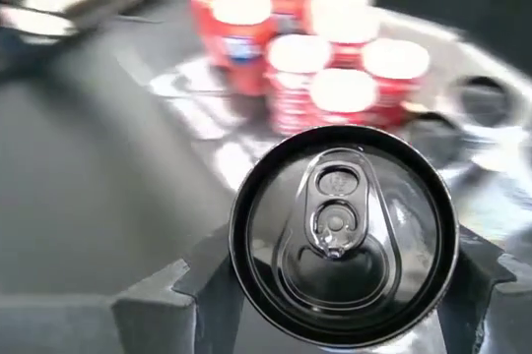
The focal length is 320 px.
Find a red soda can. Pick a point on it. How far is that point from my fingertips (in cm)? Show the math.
Where the fingertips would meet: pixel (320, 233), depth ≈ 10.9 cm
Red soda can: pixel (396, 59), depth ≈ 33.3 cm
Forward = object depth - fingertip depth = 33.3 - 10.9 = 22.4 cm
Right of the fingertips ≈ 10.1 cm
Down from the fingertips ≈ -14.3 cm
Total distance = √(forward² + right² + down²) = √(22.4² + 10.1² + (-14.3)²) = 28.4 cm
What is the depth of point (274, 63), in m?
0.341
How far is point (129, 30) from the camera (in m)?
0.572
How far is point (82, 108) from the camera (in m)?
0.494
